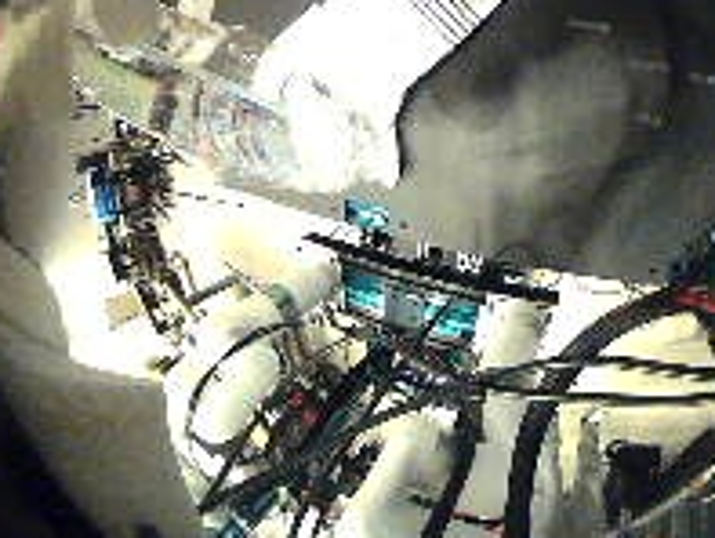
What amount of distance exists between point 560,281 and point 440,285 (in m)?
0.892

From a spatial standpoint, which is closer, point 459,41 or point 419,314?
point 459,41

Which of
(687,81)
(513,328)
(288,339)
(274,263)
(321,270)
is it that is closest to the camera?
(687,81)

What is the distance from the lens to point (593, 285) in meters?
0.943

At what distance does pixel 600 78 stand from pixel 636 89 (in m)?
0.046

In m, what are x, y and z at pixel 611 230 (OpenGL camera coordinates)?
(0.298, 0.024, -0.235)

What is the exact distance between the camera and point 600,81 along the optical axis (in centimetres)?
16.4

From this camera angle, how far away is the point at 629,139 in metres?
0.174

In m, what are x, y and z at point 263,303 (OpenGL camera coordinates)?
(-0.186, -0.073, -0.566)

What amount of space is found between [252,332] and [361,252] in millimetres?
279

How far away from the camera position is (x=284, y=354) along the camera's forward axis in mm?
2766

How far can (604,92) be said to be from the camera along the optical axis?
168 mm

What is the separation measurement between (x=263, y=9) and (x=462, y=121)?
50.7 cm

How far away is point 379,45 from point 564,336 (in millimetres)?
1479

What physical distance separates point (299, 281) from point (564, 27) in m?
0.648

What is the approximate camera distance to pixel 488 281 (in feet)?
1.616

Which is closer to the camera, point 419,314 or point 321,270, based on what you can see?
point 419,314

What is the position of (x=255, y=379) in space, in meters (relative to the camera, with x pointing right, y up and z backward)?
(-0.172, -0.185, -0.460)

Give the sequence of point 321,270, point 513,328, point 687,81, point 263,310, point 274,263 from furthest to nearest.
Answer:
1. point 274,263
2. point 321,270
3. point 263,310
4. point 513,328
5. point 687,81

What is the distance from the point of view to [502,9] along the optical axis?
18.8 centimetres

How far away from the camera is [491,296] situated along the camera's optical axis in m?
0.462

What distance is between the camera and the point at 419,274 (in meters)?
0.547
